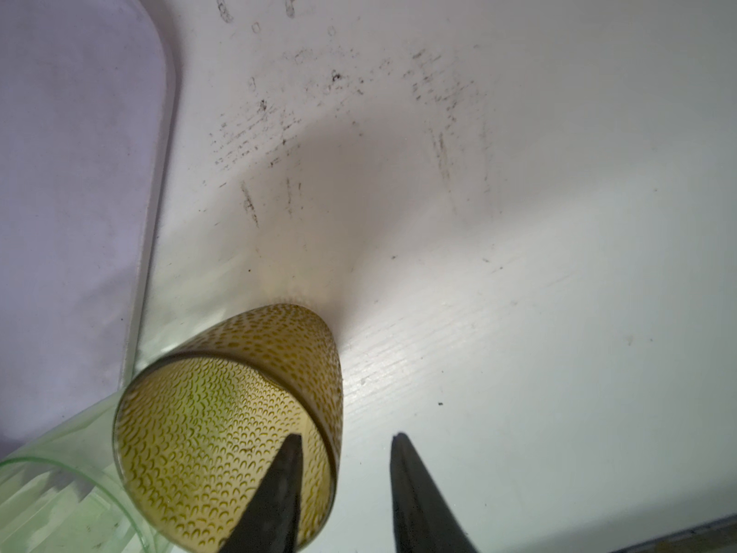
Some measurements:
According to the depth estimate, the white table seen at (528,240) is 15.2 cm from the camera.
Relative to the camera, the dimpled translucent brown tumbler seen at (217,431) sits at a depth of 13.4 cm.
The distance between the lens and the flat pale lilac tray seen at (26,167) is 14.8 cm.
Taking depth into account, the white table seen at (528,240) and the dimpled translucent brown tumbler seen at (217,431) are 16.4 cm apart.
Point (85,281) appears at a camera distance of 16.1 cm.
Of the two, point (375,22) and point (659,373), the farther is point (659,373).
